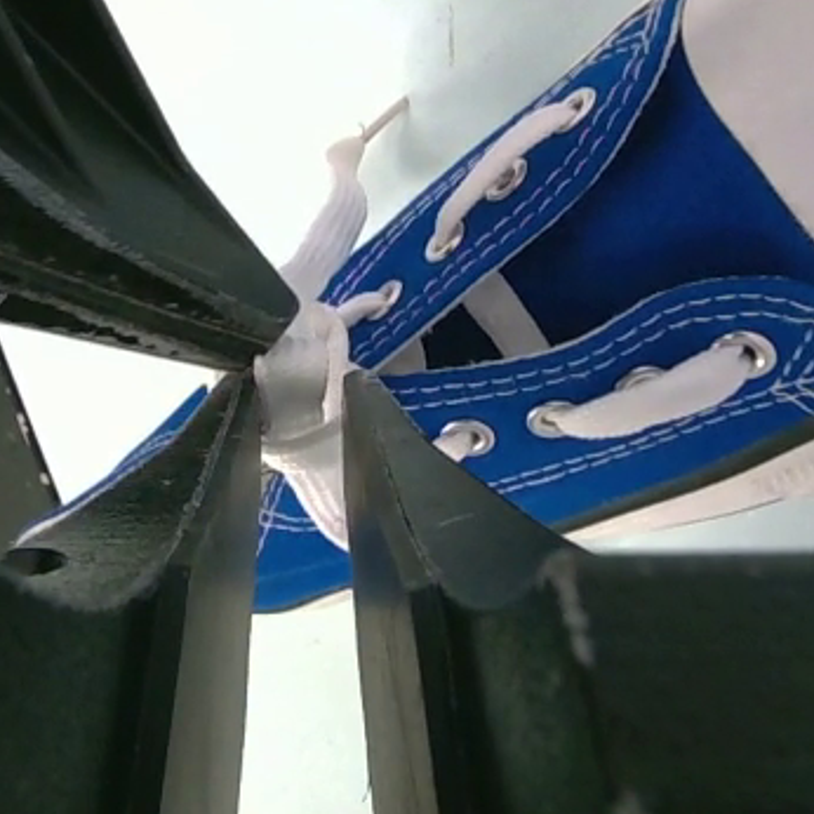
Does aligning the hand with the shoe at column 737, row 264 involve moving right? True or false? true
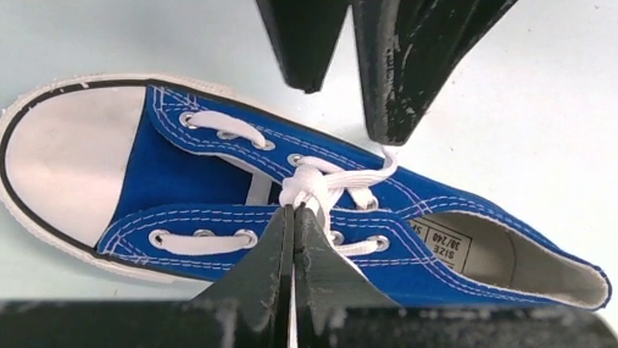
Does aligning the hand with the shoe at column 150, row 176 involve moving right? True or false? false
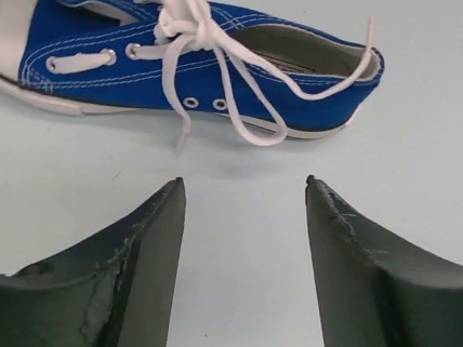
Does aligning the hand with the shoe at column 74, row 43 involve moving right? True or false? false
